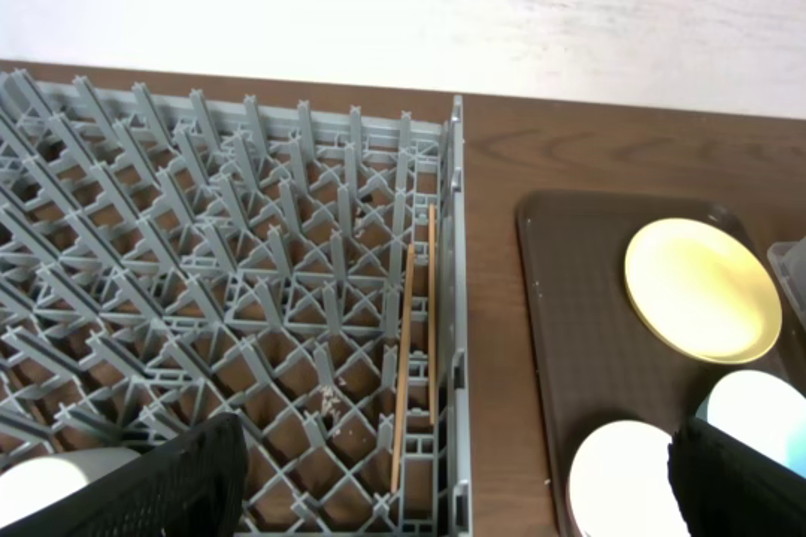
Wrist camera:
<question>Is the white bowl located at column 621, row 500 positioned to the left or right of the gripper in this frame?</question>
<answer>Right, no doubt.</answer>
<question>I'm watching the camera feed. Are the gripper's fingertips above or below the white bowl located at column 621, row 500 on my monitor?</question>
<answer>The gripper's fingertips appear above the white bowl located at column 621, row 500 in the frame.</answer>
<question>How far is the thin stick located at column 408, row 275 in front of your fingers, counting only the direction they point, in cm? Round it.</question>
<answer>About 37 centimetres along the axis.</answer>
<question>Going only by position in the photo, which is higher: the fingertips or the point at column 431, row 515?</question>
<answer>The fingertips are higher in the photo.</answer>
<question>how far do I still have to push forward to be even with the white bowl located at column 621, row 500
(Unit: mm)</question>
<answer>The white bowl located at column 621, row 500 is 221 millimetres ahead.</answer>
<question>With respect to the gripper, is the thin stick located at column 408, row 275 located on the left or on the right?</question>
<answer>I'd say left.</answer>
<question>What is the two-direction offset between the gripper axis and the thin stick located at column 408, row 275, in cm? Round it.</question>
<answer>You'd move 5 centimetres left and 15 centimetres down.</answer>
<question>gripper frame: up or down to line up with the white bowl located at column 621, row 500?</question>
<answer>Move down.</answer>
